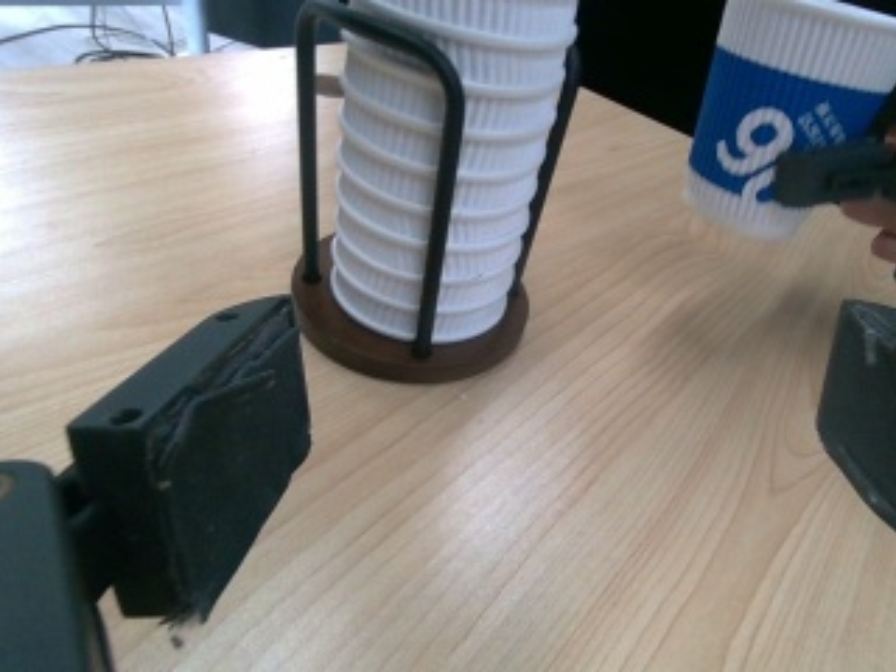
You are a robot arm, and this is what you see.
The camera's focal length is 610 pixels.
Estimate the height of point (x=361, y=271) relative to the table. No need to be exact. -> 36 millimetres.
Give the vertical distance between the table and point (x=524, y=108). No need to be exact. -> 111 millimetres.
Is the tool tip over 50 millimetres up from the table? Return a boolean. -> True.
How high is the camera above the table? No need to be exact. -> 178 millimetres.
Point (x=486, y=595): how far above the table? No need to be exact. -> 0 millimetres.
